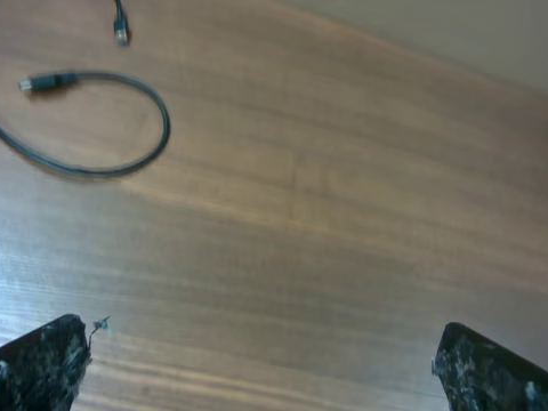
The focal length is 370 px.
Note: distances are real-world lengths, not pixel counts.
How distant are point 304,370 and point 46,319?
196 mm

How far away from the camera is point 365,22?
0.570 m

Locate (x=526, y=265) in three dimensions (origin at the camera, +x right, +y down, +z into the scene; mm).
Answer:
(290, 69, 425)

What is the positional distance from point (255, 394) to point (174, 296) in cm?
9.7

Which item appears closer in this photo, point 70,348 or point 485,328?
point 70,348

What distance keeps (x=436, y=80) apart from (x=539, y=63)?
190mm

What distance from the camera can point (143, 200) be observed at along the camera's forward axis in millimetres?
326

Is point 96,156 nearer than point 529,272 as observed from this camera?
Yes

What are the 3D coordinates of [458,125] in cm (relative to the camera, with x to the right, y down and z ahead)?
(25.8, -11.3, 52.1)

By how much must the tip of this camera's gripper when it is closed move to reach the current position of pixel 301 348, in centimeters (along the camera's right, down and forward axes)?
(2.5, 8.3, 20.7)

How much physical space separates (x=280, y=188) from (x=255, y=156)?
44 mm

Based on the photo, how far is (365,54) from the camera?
21.25 inches

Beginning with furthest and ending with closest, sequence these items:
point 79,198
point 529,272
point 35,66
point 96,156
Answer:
1. point 529,272
2. point 35,66
3. point 96,156
4. point 79,198

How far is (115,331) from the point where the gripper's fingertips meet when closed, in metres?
0.215

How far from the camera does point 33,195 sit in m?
0.299

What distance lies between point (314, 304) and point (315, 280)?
0.88 inches

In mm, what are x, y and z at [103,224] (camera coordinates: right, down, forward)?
(-142, 16, 305)

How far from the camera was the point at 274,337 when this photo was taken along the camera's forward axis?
0.985ft

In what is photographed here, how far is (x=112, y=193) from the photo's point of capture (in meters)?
0.320

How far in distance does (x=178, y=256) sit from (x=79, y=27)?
0.293 meters

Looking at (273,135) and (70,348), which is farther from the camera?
(273,135)

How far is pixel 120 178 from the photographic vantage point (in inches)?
12.99

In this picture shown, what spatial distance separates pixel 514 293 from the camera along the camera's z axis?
0.398 meters

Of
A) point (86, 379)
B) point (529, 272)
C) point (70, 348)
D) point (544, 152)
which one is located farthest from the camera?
point (544, 152)

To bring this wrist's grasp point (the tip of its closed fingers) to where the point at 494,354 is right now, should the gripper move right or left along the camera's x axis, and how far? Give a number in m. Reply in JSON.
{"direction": "right", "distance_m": 0.047}

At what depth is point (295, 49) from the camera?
497mm

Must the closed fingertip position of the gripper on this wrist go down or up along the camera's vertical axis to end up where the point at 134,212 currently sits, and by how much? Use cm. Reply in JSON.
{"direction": "up", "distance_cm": 2.8}
